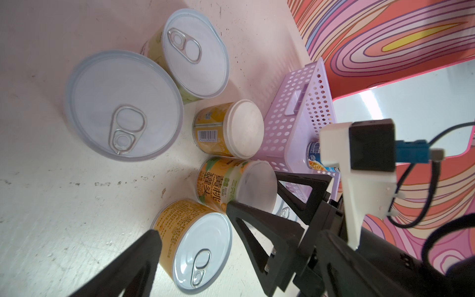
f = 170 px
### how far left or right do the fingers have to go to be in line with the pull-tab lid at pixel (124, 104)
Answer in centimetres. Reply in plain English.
The lateral move that lines the hand up with the pull-tab lid at pixel (124, 104) is 8.1 cm to the left.

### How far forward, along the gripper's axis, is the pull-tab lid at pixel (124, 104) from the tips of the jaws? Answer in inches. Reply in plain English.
Projected onto the approach axis, the distance from the fingertips to the pull-tab lid at pixel (124, 104) comes to 2.2 in.

